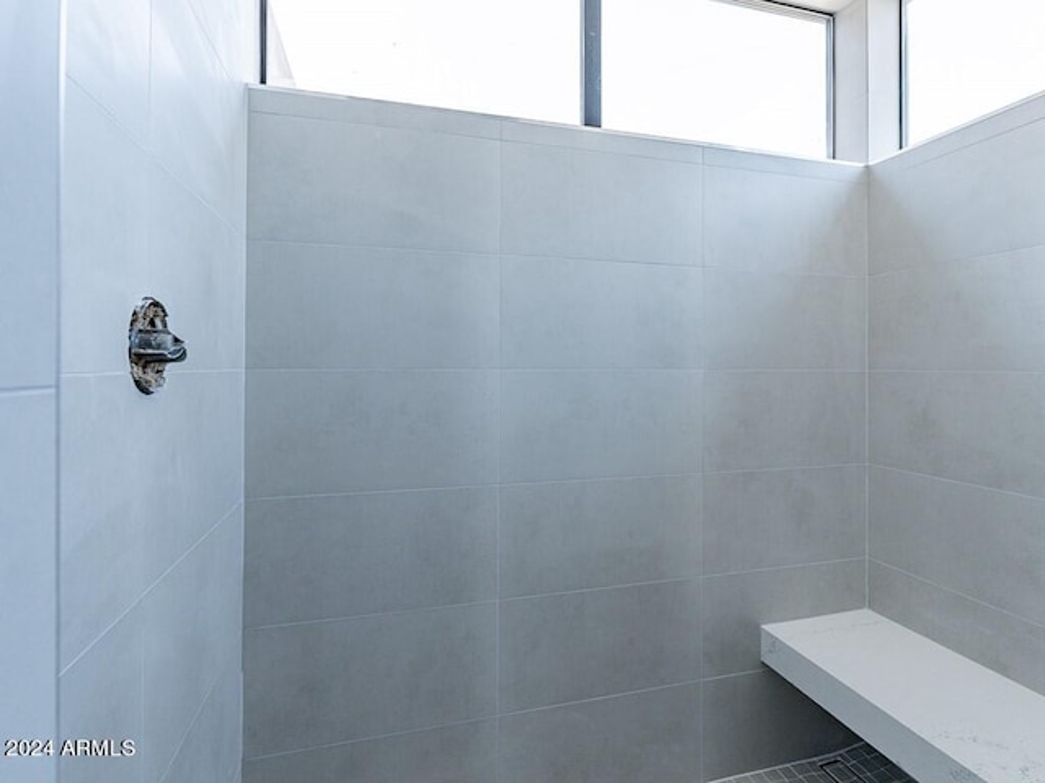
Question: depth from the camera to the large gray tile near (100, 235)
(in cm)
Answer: 74.2 centimeters

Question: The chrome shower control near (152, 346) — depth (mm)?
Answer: 845 millimeters

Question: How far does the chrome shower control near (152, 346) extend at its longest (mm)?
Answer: 117 millimeters

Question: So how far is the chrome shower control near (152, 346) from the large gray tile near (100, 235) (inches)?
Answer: 6.0 inches

